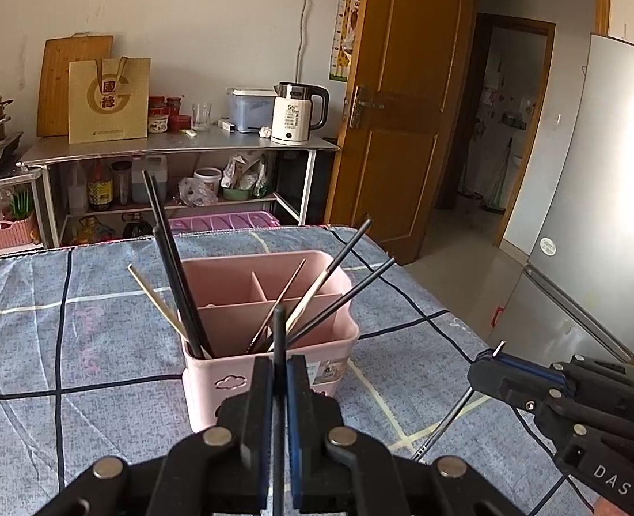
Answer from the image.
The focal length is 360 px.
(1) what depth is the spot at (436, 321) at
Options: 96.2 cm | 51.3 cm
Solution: 51.3 cm
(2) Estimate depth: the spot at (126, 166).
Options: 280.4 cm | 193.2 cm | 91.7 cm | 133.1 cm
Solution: 133.1 cm
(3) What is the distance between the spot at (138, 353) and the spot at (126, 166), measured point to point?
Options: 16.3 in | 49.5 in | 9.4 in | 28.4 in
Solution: 49.5 in
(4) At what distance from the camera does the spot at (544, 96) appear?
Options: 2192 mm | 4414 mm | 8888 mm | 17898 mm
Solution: 2192 mm
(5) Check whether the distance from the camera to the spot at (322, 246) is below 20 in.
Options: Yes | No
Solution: No
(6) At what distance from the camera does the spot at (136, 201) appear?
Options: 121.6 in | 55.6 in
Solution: 55.6 in
